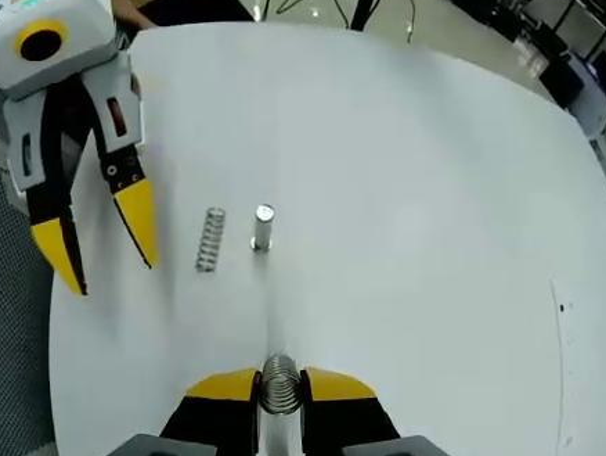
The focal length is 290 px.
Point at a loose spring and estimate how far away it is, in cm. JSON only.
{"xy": [210, 240], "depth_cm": 23.2}
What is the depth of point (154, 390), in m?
0.188
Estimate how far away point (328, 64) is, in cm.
34.1
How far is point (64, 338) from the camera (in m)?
0.195
